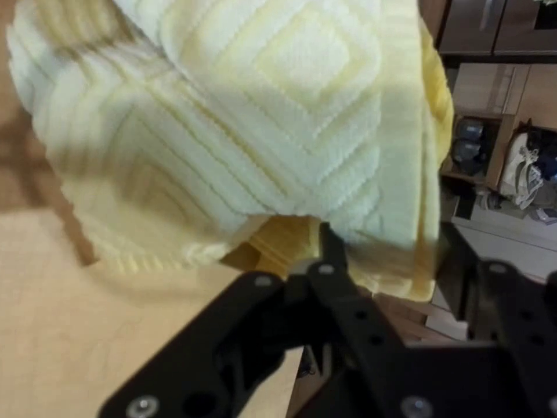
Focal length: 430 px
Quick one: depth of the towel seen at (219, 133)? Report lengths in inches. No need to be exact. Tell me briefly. In camera coordinates, the towel seen at (219, 133) has a depth of 6 in.
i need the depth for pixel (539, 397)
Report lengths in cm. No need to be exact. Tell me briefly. The distance between the lens and pixel (539, 397) is 7 cm.
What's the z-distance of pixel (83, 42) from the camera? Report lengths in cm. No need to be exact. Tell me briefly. Seen from the camera, pixel (83, 42) lies at a depth of 17 cm.
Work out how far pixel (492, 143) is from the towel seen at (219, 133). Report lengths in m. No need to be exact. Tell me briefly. The towel seen at (219, 133) lies at a distance from pixel (492, 143) of about 1.85 m.
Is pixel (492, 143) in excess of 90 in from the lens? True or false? false
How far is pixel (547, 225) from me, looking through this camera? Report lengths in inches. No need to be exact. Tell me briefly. From the lens, pixel (547, 225) is about 85 in away.
